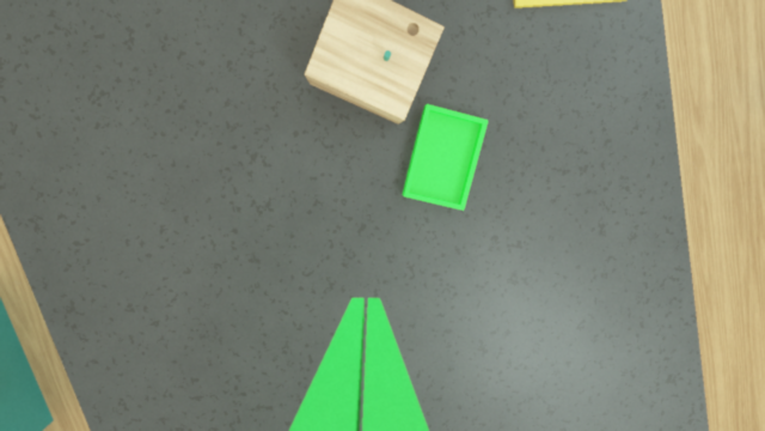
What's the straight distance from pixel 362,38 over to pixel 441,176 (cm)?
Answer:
13.6
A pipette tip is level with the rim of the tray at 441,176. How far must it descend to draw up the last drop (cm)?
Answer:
0.8
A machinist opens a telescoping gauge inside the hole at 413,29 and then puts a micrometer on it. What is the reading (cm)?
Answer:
1.0
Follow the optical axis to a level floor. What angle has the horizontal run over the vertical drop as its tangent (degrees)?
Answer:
10
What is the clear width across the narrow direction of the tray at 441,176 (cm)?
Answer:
4.9
